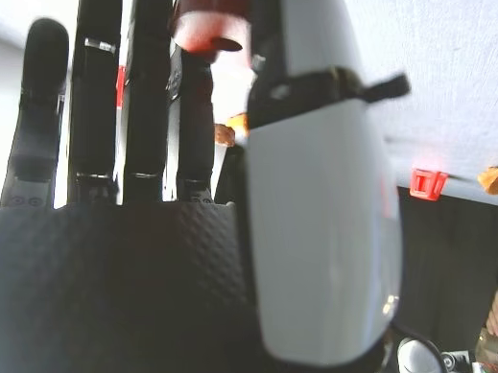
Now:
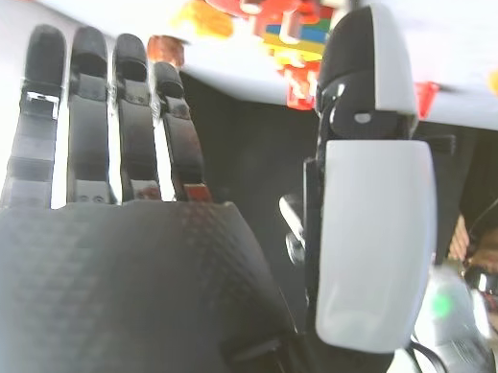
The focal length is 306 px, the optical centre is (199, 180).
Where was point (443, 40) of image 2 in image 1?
[434, 151]
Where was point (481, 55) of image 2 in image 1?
[469, 163]
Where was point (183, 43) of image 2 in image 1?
[234, 129]
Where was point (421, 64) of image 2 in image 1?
[426, 162]
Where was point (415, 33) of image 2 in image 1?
[411, 145]
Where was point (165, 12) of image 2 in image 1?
[224, 113]
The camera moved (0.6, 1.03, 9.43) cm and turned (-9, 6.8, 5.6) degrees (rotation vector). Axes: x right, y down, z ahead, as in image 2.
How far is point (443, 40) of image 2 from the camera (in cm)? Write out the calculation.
Match in image 1: (434, 151)
Lens distortion: too large to triangulate
Depth ≈ 24.0 cm
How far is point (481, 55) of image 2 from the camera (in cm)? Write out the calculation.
Match in image 1: (469, 163)
Lens distortion: too large to triangulate
Depth ≈ 25.1 cm
